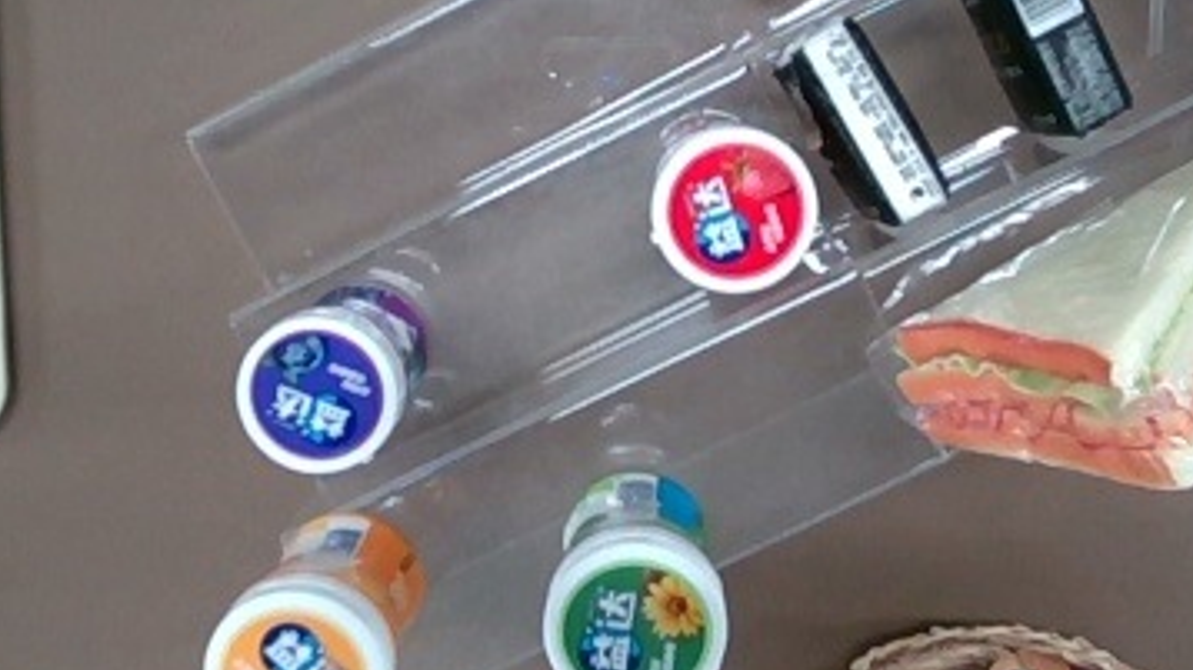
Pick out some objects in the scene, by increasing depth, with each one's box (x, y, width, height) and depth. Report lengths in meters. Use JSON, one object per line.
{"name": "small plastic jar", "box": [650, 120, 170, 173], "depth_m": 0.426}
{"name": "small plastic jar", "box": [237, 283, 190, 190], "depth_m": 0.434}
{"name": "small black box", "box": [776, 20, 170, 207], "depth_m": 0.448}

